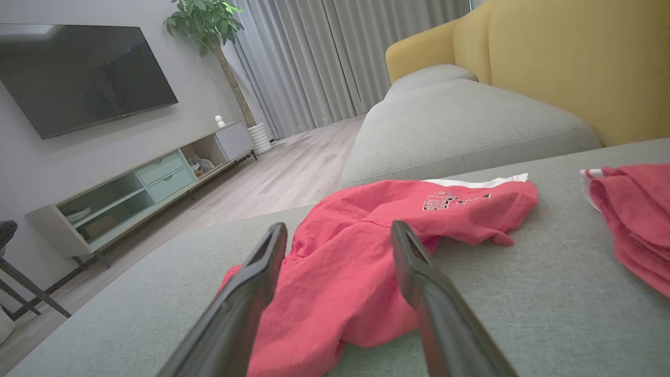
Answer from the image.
Distance of the point at 95,248 from the lens?
1: 8 ft 2: 5 ft 3: 11 ft

2: 5 ft

If you measured straight from the point at 204,155 to the point at 423,13 with a ruler, what would you get?
1: 6 ft 2: 10 ft

2: 10 ft

The point at 204,155 or the point at 367,200, which one's closer?
1: the point at 204,155 2: the point at 367,200

2: the point at 367,200

How far is it from the point at 230,142 over to the point at 322,99?
1: 1 ft 2: 3 ft 3: 2 ft 4: 5 ft

4: 5 ft

which is nearer, the point at 423,13 or the point at 322,99
1: the point at 322,99 2: the point at 423,13

2: the point at 423,13

